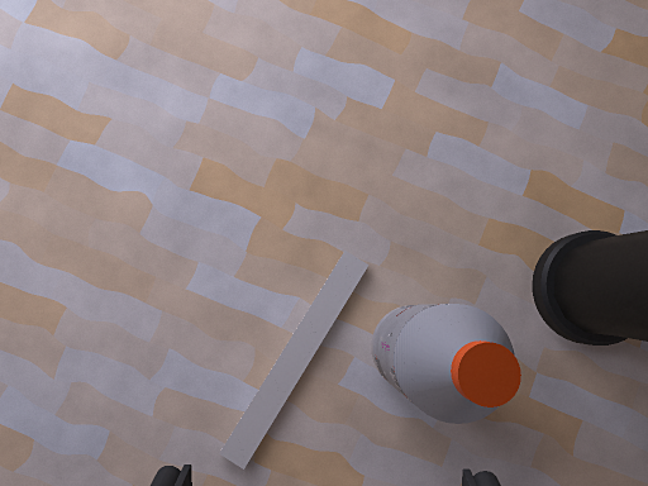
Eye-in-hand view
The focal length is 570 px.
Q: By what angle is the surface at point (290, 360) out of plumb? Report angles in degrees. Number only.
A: 90
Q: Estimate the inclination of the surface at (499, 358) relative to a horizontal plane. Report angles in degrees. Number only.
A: 0
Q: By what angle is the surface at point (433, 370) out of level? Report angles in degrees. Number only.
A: 61
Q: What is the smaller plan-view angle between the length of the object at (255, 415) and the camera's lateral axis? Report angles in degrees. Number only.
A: 58
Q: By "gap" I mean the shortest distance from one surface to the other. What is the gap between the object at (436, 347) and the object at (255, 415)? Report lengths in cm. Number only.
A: 3
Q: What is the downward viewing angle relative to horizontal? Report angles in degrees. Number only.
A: 83
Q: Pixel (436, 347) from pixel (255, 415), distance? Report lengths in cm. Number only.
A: 19
